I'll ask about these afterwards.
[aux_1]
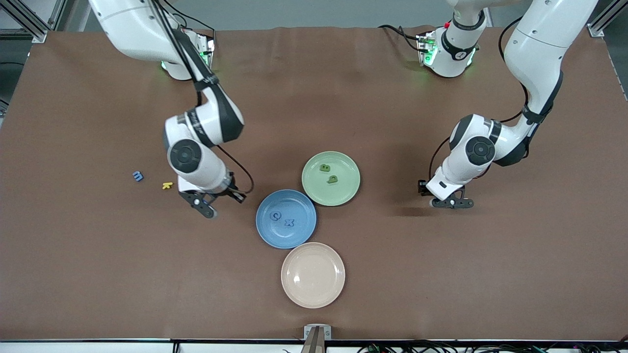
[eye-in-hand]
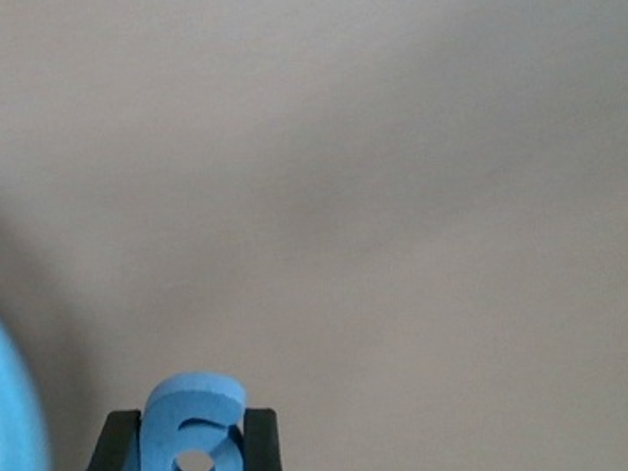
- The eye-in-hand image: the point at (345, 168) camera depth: 24 cm.
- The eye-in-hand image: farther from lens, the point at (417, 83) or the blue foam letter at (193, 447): The point at (417, 83).
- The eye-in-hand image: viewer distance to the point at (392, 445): 27 cm.
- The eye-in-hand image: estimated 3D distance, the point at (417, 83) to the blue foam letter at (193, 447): 15 cm.
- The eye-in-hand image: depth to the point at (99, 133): 23 cm.
